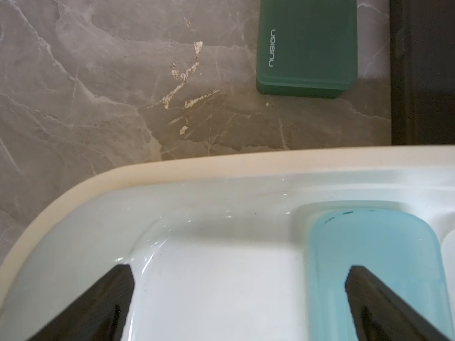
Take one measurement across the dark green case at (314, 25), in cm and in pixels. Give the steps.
Real size: about 6.9 cm
Opposite edges: (259, 25), (356, 25)
Size in pixels = 356 - 259 = 97 px
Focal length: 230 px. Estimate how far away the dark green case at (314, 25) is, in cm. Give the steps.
Distance from the camera = focal length * real size / size in pixels = 230 * 6.9 / 97 = 16.4 cm
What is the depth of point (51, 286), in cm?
9.9
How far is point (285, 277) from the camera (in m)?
0.15
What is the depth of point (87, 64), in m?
0.19
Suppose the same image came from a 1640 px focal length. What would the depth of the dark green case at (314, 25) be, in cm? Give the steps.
Distance from the camera = focal length * real size / size in pixels = 1640 * 6.9 / 97 = 116.7 cm
